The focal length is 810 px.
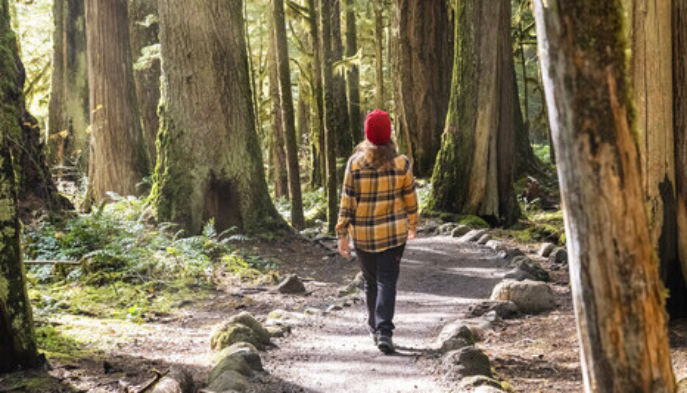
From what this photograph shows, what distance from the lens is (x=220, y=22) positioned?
39.5 feet

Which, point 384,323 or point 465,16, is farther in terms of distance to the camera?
point 465,16

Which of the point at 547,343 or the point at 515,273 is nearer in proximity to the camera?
the point at 547,343

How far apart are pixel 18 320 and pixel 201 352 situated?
5.87ft

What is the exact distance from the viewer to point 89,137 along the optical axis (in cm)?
1697

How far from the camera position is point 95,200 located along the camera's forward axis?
48.4ft

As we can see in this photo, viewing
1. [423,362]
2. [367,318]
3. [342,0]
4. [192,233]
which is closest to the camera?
[423,362]

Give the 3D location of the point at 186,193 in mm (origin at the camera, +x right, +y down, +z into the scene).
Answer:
(-2256, -39, 11824)

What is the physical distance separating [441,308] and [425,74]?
10.3 meters

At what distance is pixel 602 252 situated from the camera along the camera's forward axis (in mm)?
2794

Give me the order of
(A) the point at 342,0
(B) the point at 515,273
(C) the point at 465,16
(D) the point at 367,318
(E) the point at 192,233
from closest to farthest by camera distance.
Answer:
(D) the point at 367,318
(B) the point at 515,273
(E) the point at 192,233
(C) the point at 465,16
(A) the point at 342,0

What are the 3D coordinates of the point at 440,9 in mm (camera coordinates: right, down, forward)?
(2192, -4235, 18514)

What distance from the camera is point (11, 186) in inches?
235

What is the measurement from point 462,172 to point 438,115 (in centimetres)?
432

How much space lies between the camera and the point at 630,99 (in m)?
2.83

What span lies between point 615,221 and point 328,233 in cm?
1224

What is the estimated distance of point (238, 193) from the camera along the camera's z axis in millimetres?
12040

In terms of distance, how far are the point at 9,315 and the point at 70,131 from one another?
11.9m

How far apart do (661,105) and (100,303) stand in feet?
20.5

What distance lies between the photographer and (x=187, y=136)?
11.8 metres

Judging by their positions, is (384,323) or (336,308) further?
(336,308)

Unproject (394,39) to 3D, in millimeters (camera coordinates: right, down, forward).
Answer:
(1196, -3685, 19143)

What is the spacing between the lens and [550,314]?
26.9 feet
